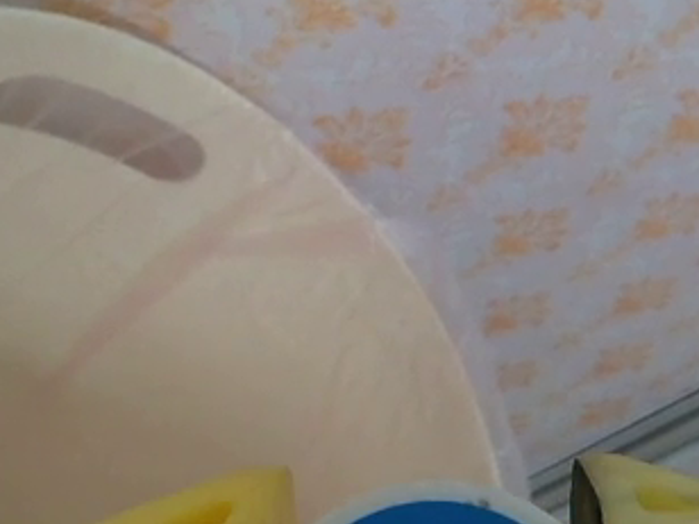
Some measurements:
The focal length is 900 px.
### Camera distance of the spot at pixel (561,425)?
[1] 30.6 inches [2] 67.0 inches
[1]

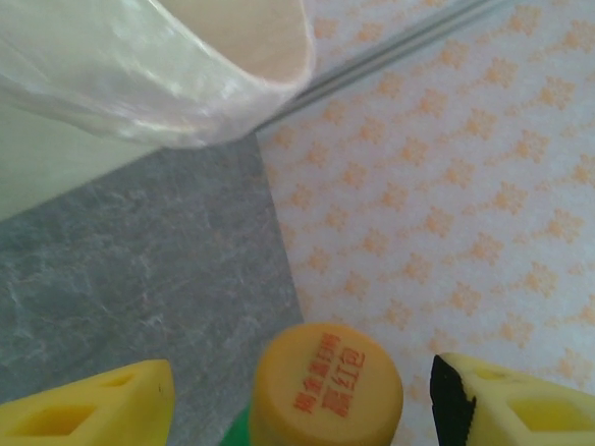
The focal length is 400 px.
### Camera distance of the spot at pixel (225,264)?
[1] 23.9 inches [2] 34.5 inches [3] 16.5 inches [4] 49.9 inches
[1]

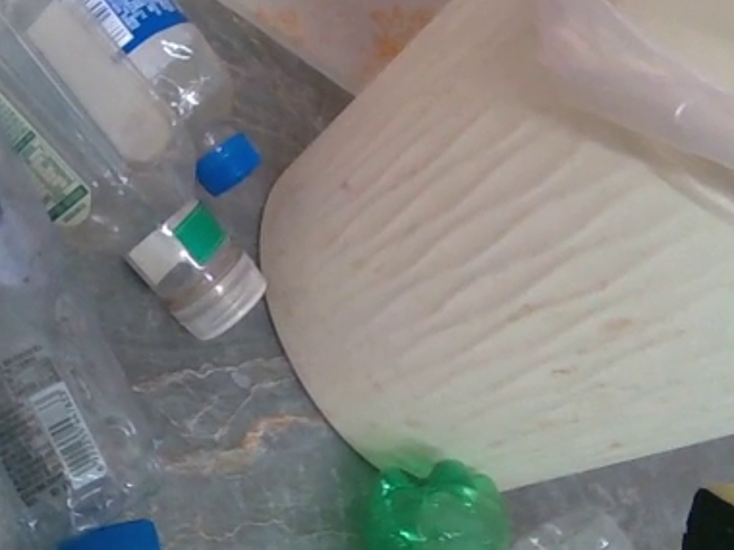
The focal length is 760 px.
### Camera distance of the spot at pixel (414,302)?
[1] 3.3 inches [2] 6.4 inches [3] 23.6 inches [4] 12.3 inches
[4]

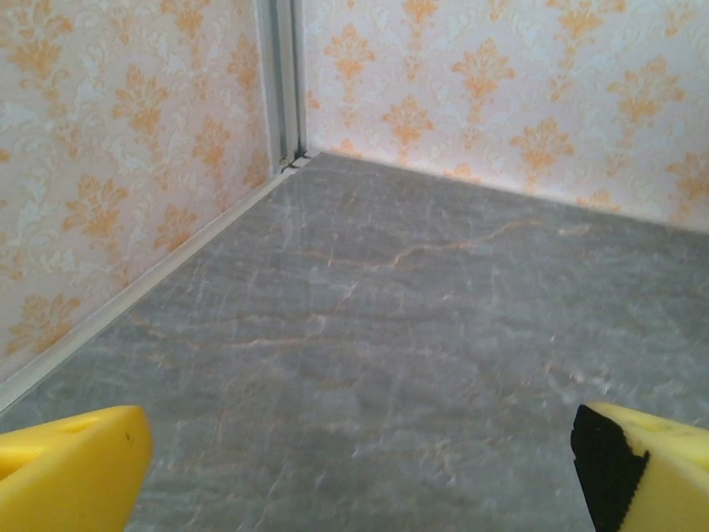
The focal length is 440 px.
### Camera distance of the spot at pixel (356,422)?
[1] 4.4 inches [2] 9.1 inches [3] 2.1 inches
[2]

